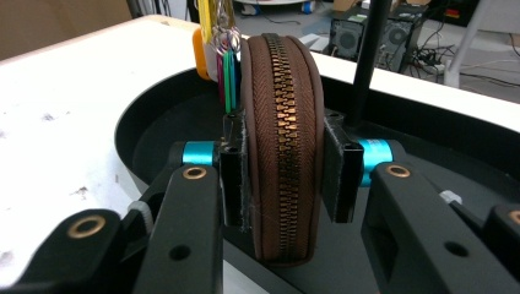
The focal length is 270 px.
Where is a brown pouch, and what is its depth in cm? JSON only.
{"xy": [280, 86], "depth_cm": 9.3}
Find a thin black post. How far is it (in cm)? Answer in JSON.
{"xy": [362, 70], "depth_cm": 17.9}
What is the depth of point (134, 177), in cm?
15.0
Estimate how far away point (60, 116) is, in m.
0.25
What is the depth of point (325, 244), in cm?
14.1
